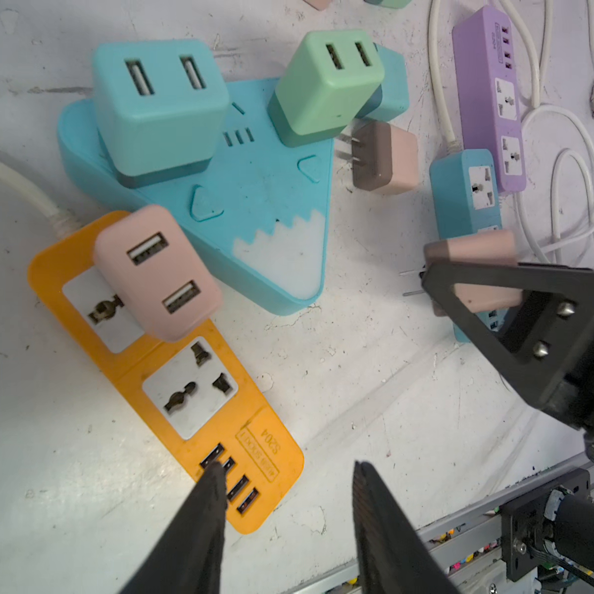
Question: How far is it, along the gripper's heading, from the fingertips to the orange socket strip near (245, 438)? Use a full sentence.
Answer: The forward offset of the orange socket strip near (245, 438) from the gripper's fingertips along the gripper's pointing direction is 6.1 cm.

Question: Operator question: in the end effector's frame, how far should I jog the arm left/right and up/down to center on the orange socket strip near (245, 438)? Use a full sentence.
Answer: To center the orange socket strip near (245, 438) on the tool axis, the gripper moves 2.5 cm to the left and 5.2 cm down.

